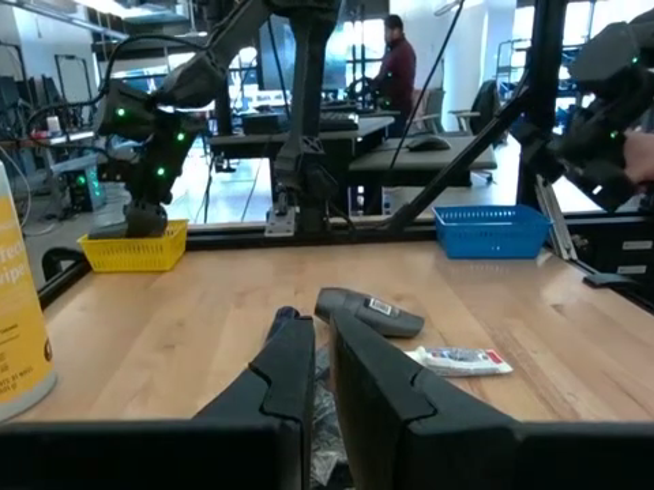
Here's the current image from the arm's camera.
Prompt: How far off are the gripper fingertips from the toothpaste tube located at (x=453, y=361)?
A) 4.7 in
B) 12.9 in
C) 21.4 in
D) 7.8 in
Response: B

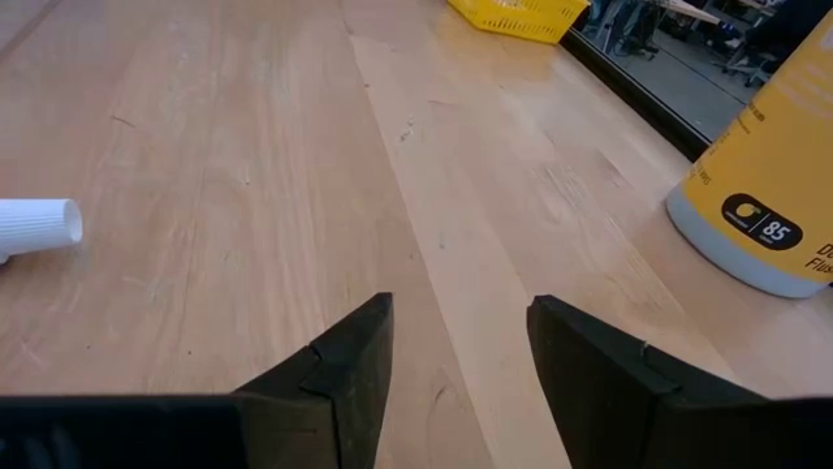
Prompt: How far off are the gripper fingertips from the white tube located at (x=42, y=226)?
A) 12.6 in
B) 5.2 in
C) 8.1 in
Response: B

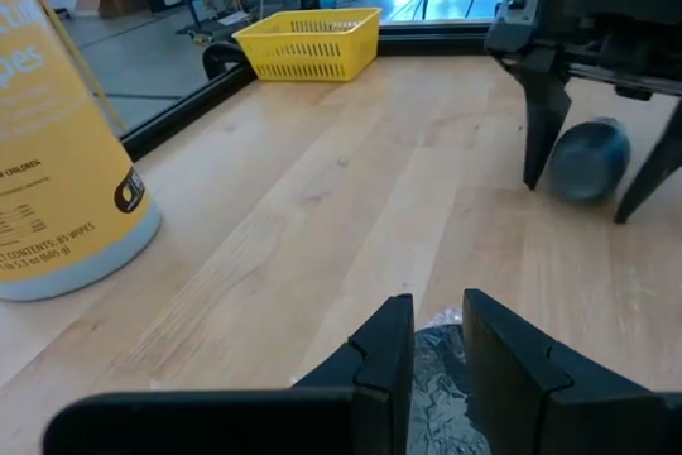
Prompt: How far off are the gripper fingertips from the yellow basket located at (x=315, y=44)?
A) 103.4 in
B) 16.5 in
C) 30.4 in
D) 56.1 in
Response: B

